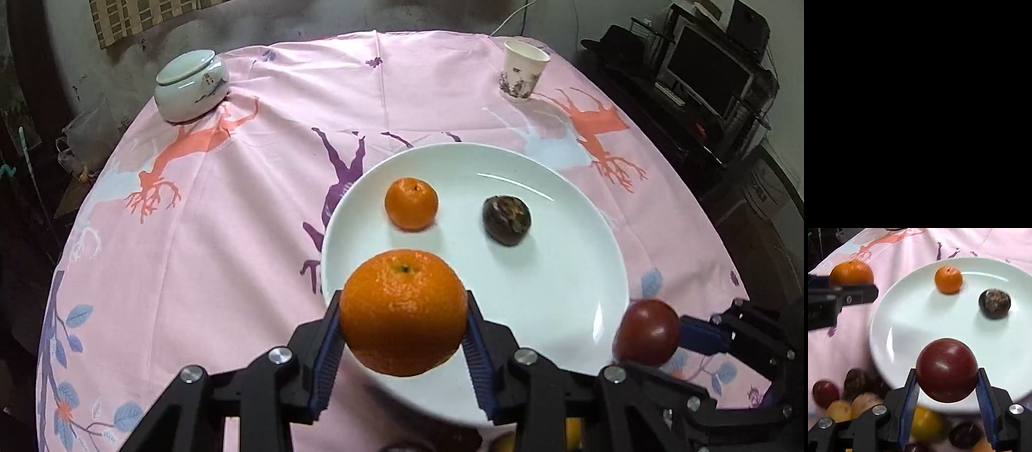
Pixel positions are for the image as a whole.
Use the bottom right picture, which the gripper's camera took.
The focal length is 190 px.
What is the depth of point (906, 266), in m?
0.375
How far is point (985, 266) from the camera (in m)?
0.308
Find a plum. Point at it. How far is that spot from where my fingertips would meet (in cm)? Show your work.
Where the fingertips would meet: pixel (950, 378), depth ≈ 12.9 cm
Plum: pixel (947, 366), depth ≈ 10.4 cm
Forward = object depth - fingertip depth = 10.4 - 12.9 = -2.5 cm
Right of the fingertips ≈ -0.2 cm
Down from the fingertips ≈ -1.4 cm
Straight-line distance = sqrt(forward^2 + right^2 + down^2) = sqrt((-2.5)^2 + (-0.2)^2 + (-1.4)^2) = 2.9 cm
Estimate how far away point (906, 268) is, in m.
0.367
